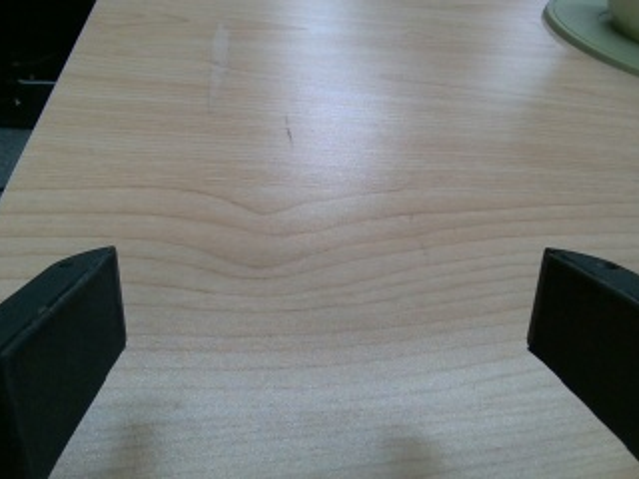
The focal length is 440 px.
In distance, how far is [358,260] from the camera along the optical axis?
0.152m

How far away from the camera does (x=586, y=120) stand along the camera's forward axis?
0.806 ft

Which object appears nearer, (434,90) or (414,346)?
(414,346)

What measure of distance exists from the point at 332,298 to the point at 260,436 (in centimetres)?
4.8

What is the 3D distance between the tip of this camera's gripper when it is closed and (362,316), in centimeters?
3.1

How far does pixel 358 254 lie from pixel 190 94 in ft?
0.378

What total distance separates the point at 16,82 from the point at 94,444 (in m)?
1.409

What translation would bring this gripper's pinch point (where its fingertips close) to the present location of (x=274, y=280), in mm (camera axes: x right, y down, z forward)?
(-16, 6, 27)

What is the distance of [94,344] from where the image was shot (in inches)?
3.01

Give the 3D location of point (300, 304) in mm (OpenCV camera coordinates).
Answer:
(-6, 20, 136)

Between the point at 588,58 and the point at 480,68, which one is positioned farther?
the point at 588,58

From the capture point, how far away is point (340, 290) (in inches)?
5.61

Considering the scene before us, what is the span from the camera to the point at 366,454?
0.111 m

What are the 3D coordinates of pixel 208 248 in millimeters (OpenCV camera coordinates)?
(-38, 3, 144)

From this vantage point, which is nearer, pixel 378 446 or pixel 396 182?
pixel 378 446

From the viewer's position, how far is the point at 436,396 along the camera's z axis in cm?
12.4

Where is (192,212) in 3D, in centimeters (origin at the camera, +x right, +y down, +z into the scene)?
(-4.6, -1.0, 15.3)

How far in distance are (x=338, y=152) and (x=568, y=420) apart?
0.413ft

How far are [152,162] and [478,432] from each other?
144mm

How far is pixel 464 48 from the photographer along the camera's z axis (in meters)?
0.284

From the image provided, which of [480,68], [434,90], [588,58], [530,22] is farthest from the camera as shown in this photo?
[530,22]

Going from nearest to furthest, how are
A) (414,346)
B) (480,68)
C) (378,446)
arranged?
1. (378,446)
2. (414,346)
3. (480,68)

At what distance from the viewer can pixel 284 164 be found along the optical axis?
0.179 metres

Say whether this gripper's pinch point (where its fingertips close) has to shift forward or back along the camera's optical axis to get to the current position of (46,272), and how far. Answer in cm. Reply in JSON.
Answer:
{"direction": "back", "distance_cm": 3.9}

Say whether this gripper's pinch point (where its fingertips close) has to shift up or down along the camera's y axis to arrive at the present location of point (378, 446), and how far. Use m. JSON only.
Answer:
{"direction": "down", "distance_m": 0.046}

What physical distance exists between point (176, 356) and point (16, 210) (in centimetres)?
8.0

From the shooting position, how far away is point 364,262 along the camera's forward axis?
152mm
